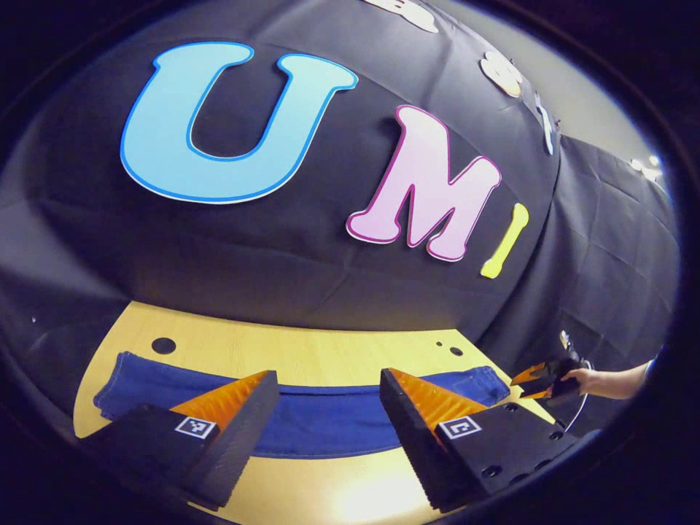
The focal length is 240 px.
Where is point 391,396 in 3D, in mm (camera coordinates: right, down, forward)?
(25, 85, 110)

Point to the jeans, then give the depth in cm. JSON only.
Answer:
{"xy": [332, 431], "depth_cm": 24.0}

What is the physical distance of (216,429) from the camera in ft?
0.19

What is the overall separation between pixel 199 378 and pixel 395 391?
0.30m

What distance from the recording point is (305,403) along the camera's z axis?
0.28 meters

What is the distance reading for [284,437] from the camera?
0.685 feet

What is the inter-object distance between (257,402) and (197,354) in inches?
11.72

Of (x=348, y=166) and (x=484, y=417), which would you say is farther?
(x=348, y=166)

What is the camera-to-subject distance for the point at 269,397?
11.3 centimetres

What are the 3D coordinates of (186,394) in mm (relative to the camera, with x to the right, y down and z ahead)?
(-220, 207, 211)

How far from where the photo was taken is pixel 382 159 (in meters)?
0.32

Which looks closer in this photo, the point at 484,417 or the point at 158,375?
the point at 484,417

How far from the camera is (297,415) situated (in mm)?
253

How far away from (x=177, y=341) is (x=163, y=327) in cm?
5.2

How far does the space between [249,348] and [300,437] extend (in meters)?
0.20

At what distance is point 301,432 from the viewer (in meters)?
0.23

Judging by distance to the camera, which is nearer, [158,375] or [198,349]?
[158,375]

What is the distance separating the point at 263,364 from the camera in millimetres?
333

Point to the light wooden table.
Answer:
(317,350)
